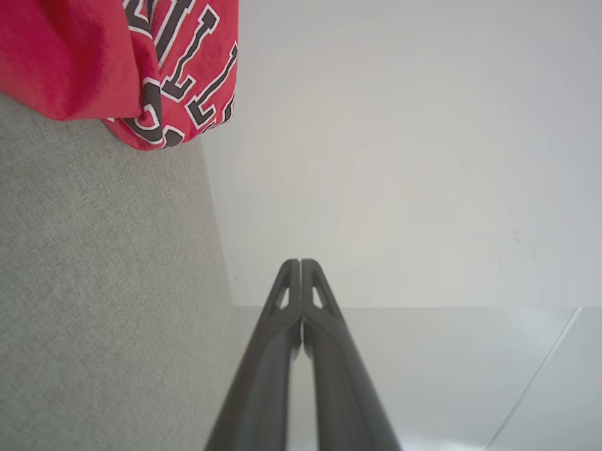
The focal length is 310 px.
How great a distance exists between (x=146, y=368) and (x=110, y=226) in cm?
12.3

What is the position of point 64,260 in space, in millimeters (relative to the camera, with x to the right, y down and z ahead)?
(-131, 19, 168)

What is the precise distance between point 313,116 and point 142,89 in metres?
0.41

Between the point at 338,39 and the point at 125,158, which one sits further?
the point at 338,39

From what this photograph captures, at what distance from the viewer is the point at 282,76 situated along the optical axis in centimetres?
51.9

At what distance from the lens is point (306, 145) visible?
0.58 m

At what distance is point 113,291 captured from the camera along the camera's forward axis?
210mm

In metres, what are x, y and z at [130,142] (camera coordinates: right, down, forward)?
(-0.116, -0.056, 0.206)

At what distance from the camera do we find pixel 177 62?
0.647 feet

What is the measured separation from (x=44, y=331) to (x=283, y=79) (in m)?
0.49

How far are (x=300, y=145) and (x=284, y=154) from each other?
0.120ft

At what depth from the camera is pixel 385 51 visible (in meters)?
0.47

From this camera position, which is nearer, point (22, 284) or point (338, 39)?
point (22, 284)

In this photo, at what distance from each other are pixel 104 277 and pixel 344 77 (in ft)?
1.51

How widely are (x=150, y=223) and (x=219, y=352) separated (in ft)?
0.88

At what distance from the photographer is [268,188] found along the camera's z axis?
645mm

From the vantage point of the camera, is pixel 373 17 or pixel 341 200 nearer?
pixel 373 17

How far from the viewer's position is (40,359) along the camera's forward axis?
155 millimetres

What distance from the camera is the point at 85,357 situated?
18.5 centimetres

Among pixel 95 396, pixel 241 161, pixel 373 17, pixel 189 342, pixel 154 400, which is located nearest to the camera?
pixel 95 396

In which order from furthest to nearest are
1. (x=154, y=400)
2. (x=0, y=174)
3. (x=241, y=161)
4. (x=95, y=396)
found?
(x=241, y=161), (x=154, y=400), (x=95, y=396), (x=0, y=174)

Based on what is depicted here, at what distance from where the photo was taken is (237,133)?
0.59m

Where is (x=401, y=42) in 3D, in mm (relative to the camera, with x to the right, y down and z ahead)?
(153, -281, 460)
